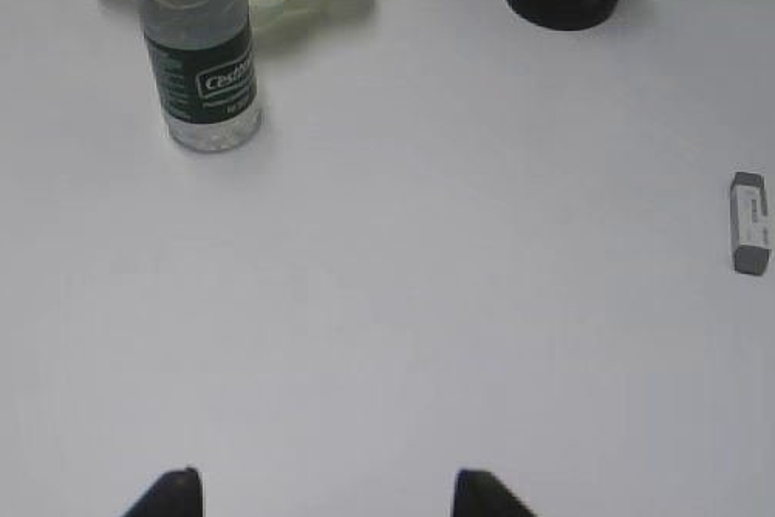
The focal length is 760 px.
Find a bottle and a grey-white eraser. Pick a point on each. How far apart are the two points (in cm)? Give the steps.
Bottle: at (192, 16), depth ≈ 38.7 cm
Grey-white eraser: at (749, 200), depth ≈ 42.7 cm
Gap in the image plane ≈ 31.6 cm
Depth gap = 42.7 - 38.7 = 4.0 cm
Straight-line distance = √(gap in the image plane² + depth gap²) = √(31.6² + 4.0²) = 31.9 cm
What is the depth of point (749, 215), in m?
0.421
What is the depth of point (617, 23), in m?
0.524
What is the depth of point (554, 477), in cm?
35.2
